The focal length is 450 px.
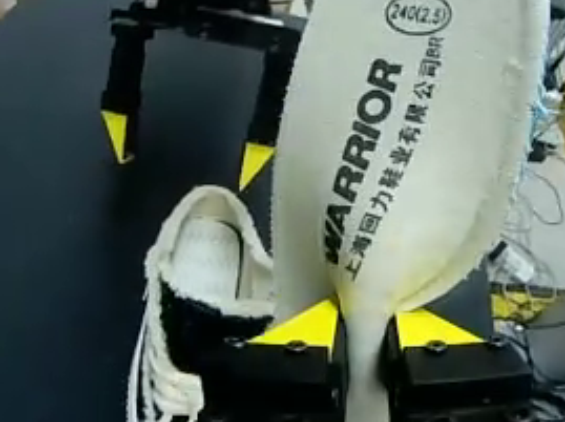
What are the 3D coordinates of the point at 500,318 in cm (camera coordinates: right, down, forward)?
(63.9, 34.6, 120.4)

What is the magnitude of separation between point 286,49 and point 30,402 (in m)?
0.323

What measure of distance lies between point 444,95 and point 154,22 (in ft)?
0.755

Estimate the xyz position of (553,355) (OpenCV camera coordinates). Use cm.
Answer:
(68.1, 41.4, 97.0)

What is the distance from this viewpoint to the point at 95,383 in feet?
1.006

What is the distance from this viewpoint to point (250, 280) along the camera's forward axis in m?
0.359

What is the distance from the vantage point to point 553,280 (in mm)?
1429

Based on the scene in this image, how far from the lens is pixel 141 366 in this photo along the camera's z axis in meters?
0.297

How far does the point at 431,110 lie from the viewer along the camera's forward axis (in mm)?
87

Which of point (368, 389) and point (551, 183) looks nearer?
point (368, 389)

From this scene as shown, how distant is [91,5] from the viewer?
58.6 centimetres

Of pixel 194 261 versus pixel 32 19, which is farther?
pixel 32 19

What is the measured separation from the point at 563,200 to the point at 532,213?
25.3 centimetres

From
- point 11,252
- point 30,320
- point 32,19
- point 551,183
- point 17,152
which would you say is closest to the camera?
point 30,320

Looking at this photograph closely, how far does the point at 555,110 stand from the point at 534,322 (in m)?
1.127

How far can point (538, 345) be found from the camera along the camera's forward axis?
1.030 metres

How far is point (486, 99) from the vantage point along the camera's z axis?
0.080 m

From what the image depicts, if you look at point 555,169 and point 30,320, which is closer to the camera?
point 30,320

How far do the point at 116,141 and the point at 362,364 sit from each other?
0.241 m

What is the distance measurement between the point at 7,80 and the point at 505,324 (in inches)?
52.05

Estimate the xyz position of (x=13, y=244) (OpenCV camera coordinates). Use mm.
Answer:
(-248, 40, 354)

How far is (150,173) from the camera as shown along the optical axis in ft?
1.420

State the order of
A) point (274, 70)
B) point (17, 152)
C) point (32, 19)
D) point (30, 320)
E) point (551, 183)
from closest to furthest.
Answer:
1. point (274, 70)
2. point (30, 320)
3. point (17, 152)
4. point (32, 19)
5. point (551, 183)
